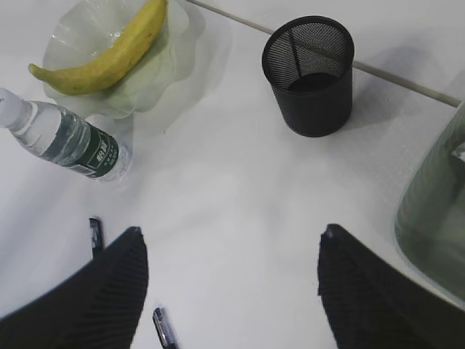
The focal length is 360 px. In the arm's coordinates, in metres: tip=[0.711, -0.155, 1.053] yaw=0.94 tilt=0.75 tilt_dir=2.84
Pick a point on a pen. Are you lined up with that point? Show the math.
Pen: pixel (160, 319)
Spot straight below the gripper: (300, 251)
Gap right in the picture ≈ -0.153 m
Gap up in the picture ≈ -0.067 m
Picture right, in the arm's axes = (cos(yaw), sin(yaw)) = (cos(0.94), sin(0.94)) = (0.590, 0.808)
Picture up, in the arm's axes = (-sin(yaw), cos(yaw)) = (-0.808, 0.590)
Move = gap right × picture right + gap up × picture up = -0.153 × (0.590, 0.808) + (-0.067) × (-0.808, 0.590) = (-0.036, -0.163) m
Goal = tip + move = (0.711, -0.155) + (-0.036, -0.163) = (0.675, -0.318) m
Distance to move = √((-0.036)² + (-0.163)²) = 0.167 m
Lined up (within 0.02 m)? 0.167 ≥ 0.02, so no
